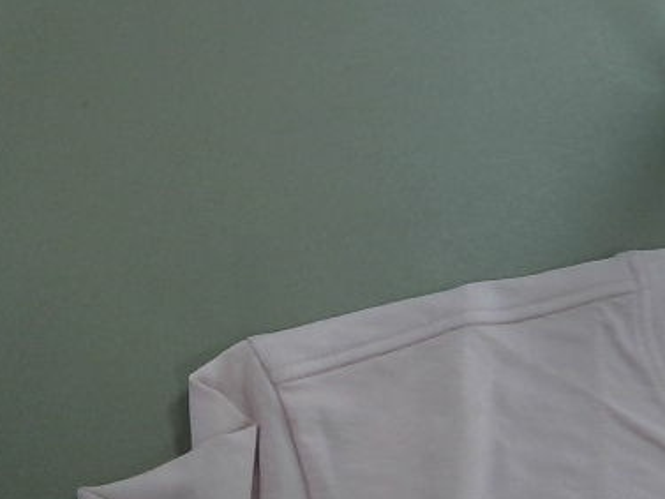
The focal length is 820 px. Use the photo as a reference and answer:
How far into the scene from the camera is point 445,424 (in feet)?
0.765

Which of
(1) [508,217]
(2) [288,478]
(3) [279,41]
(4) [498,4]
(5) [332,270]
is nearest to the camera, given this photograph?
(2) [288,478]

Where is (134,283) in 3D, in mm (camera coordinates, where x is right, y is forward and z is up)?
(-58, 241, -10)

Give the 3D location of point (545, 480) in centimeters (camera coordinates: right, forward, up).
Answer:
(6.1, 23.0, -6.6)

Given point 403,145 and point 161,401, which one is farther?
point 403,145

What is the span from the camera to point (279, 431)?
22.2 cm

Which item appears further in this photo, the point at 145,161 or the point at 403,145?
the point at 403,145

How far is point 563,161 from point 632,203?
0.091ft

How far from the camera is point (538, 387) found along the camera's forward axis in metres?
0.245

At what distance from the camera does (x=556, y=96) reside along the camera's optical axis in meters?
0.305

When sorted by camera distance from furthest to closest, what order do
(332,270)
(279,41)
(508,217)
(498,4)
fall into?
(498,4)
(279,41)
(508,217)
(332,270)

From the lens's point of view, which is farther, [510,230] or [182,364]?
[510,230]

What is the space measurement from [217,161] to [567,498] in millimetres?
148

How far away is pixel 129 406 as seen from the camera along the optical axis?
0.730 feet

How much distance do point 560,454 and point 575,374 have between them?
2.7 centimetres

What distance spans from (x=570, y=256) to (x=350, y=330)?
0.267 ft

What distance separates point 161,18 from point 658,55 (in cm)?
18.8

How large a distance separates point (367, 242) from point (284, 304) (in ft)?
0.115

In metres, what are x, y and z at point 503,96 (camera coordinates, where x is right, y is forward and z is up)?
(0.062, 0.301, 0.055)

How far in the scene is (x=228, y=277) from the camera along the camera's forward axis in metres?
0.247

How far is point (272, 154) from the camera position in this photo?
0.272 metres

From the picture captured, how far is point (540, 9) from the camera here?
325mm

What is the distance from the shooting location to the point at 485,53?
0.309 metres
